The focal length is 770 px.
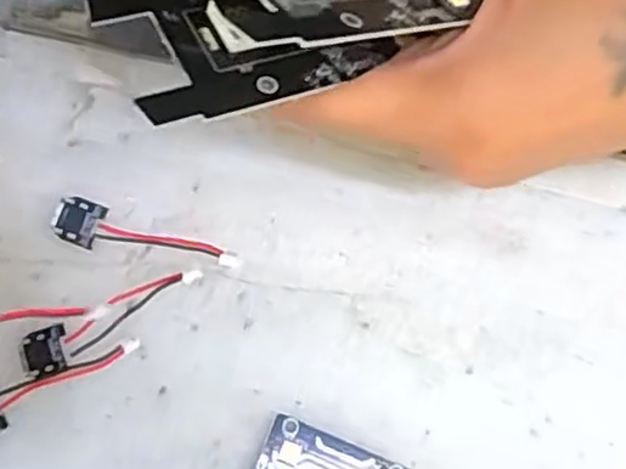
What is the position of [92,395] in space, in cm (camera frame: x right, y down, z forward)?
(-5.7, 4.2, 19.9)

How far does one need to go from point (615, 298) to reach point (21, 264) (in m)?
0.161

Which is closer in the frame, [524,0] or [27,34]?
[524,0]

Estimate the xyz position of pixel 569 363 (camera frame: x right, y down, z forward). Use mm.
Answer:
(67, 34, 212)

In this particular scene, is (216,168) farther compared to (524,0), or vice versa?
(216,168)

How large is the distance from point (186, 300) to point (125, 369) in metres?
0.024

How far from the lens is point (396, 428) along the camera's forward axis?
0.674 feet

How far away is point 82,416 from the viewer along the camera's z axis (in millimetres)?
197

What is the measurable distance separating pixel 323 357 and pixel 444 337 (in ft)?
0.108

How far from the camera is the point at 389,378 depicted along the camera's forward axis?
20.7 centimetres

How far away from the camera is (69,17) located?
21.4 centimetres

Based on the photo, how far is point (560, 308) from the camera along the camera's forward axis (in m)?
0.214

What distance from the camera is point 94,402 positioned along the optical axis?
0.651ft

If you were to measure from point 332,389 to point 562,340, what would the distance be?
6.3cm

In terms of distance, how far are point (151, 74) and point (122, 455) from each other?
0.104m

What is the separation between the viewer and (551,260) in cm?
21.6

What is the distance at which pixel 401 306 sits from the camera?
0.211m

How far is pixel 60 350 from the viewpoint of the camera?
0.197 meters

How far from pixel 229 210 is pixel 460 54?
7.9 cm

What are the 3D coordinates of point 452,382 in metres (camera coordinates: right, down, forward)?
(0.037, 0.039, 0.209)

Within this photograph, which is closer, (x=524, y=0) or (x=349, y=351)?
(x=524, y=0)
